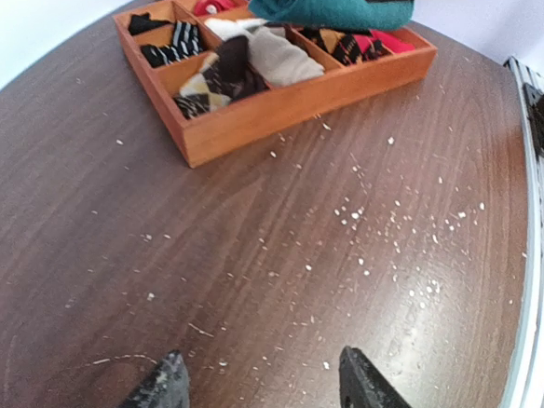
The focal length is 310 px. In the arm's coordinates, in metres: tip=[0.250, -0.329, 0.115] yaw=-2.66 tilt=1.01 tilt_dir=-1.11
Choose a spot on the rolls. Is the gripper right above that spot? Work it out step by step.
Rolls: at (283, 59)
Spot straight below the gripper: (258, 374)
Gap right in the image ≈ 0.020 m
Gap up in the image ≈ 0.251 m
Image right, in the arm's axes = (cos(yaw), sin(yaw)) = (cos(-2.66), sin(-2.66)) = (-0.886, -0.463)
Image up, in the arm's axes = (-sin(yaw), cos(yaw)) = (0.463, -0.886)
Move = gap right × image right + gap up × image up = 0.020 × (-0.886, -0.463) + 0.251 × (0.463, -0.886) = (0.098, -0.232) m
Target = tip + move = (0.250, -0.329) + (0.098, -0.232) = (0.348, -0.561) m
Distance to move = √(0.098² + (-0.232)²) = 0.252 m
Lined up (within 0.02 m)? 0.252 ≥ 0.02, so no
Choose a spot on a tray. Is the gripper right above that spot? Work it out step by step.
Tray: at (233, 126)
Spot straight below the gripper: (258, 374)
Gap right in the image ≈ -0.023 m
Gap up in the image ≈ 0.187 m
Image right, in the arm's axes = (cos(yaw), sin(yaw)) = (cos(-2.66), sin(-2.66)) = (-0.886, -0.463)
Image up, in the arm's axes = (-sin(yaw), cos(yaw)) = (0.463, -0.886)
Move = gap right × image right + gap up × image up = -0.023 × (-0.886, -0.463) + 0.187 × (0.463, -0.886) = (0.107, -0.155) m
Target = tip + move = (0.250, -0.329) + (0.107, -0.155) = (0.357, -0.484) m
Distance to move = √(0.107² + (-0.155)²) = 0.188 m
Lined up (within 0.02 m)? 0.188 ≥ 0.02, so no
